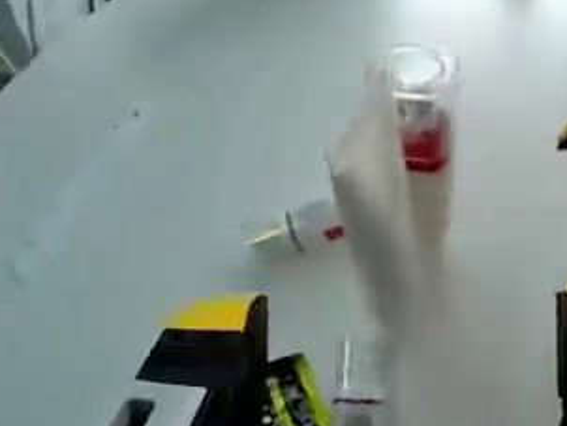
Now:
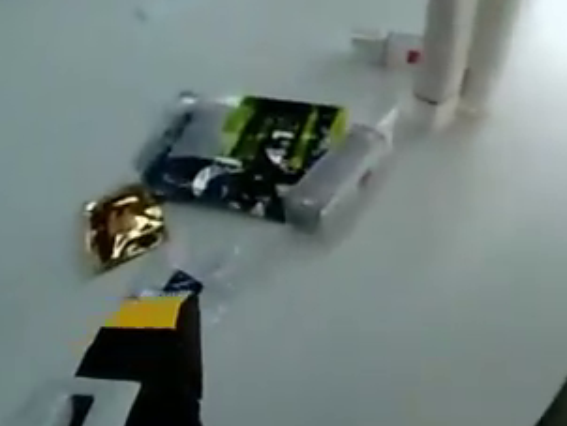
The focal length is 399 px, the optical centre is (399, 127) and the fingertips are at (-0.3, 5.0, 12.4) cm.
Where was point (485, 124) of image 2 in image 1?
[453, 283]
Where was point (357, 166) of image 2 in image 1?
out of view
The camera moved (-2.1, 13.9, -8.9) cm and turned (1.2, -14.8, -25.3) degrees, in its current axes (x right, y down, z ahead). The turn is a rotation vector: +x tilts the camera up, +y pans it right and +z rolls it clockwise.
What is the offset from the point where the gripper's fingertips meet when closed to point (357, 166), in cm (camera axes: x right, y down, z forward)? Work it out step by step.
In image 1: out of view, so can't triangulate
Depth by eye: about 25.4 cm
Right of the camera = (x - centre x) * depth / focal length = (357 - 399) * 25.4 / 399 = -2.7 cm
Down from the camera = (y - centre y) * depth / focal length = (166 - 127) * 25.4 / 399 = 2.5 cm
Offset = (right, down, depth) - fingertips = (-2.7, 2.5, 25.4) - (-0.3, 5.0, 12.4) = (-2.4, -2.5, 13.0) cm
Between the fingers? no
